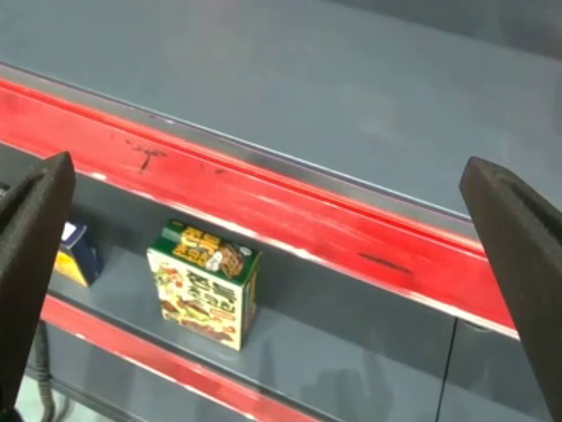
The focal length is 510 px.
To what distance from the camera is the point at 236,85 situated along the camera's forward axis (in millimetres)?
292

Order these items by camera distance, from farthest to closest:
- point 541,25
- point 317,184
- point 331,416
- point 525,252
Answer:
point 331,416 > point 541,25 > point 317,184 > point 525,252

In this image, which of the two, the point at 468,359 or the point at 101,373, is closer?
the point at 468,359

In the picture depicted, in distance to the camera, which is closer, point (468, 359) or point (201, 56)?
point (201, 56)

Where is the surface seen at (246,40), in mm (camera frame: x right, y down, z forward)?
(-21, -109, 315)

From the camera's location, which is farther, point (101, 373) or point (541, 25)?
point (101, 373)

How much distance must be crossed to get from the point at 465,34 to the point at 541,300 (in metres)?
0.28

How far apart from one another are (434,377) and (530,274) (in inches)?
21.44

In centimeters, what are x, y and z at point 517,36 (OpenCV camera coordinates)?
(15.7, -11.6, 33.8)

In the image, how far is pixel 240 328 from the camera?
0.55 m

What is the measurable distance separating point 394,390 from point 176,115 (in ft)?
1.46

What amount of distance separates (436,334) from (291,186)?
440 millimetres

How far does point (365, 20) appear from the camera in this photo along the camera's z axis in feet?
1.10

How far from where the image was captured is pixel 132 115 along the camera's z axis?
27.5 cm

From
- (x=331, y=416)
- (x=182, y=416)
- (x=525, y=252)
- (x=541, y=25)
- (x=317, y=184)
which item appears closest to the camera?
(x=525, y=252)

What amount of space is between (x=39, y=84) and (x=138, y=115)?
66mm

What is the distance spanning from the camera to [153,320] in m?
0.61

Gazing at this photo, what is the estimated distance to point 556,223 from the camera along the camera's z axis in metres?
0.10

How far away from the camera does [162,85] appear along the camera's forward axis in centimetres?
28.8

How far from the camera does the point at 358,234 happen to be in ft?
0.87

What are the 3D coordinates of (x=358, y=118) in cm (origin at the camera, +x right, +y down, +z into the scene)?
(4.5, -5.2, 28.5)

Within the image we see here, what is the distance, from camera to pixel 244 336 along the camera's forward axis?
1.945 ft

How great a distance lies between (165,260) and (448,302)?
12.81 inches
